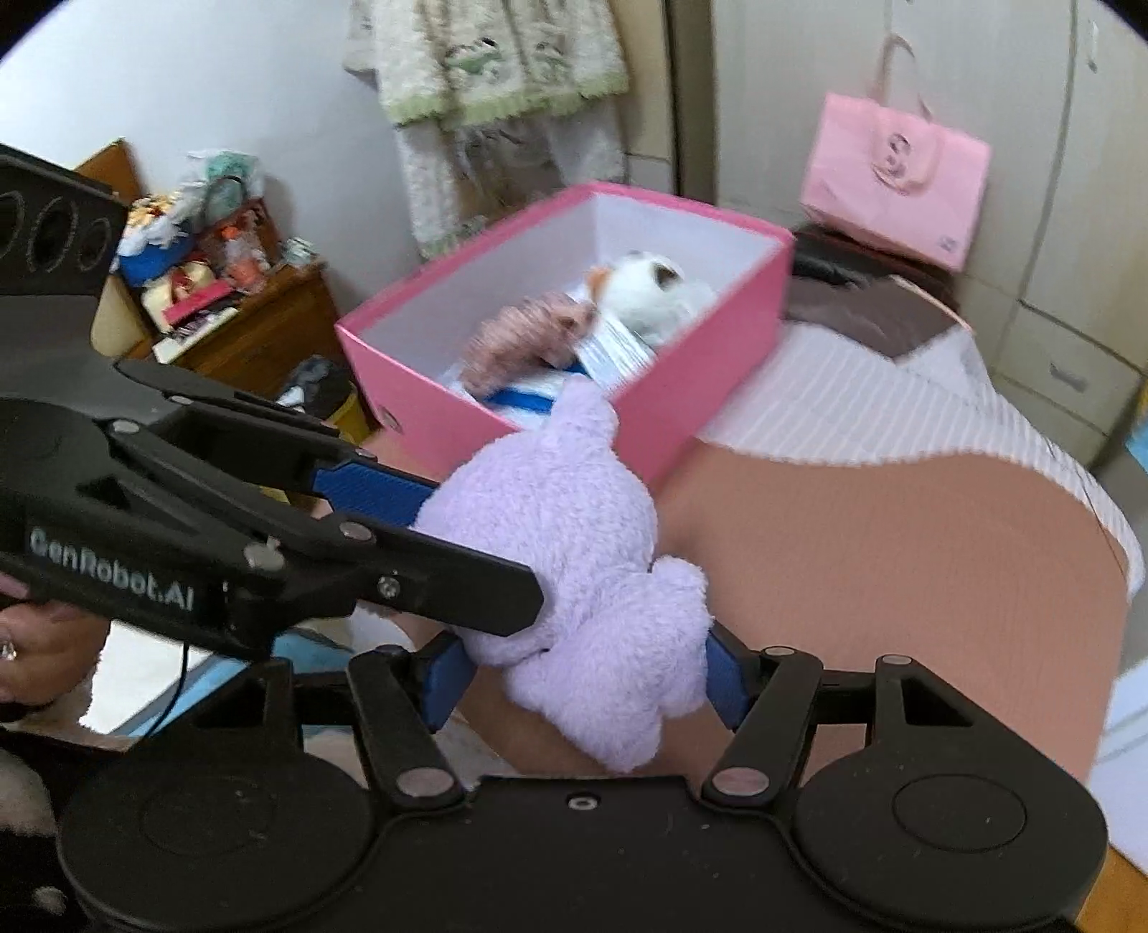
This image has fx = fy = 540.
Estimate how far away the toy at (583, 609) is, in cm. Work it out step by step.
Actual size ≈ 9.2 cm
Edges: (492, 443), (659, 747)
Size in the image = √((659 − 492)² + (747 − 443)²) = 347 px
Distance = focal length × actual size / size in the image = 540 × 9.2 / 347 = 14.3 cm
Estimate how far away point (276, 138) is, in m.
1.04
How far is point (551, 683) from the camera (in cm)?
12.7
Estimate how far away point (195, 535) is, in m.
0.07
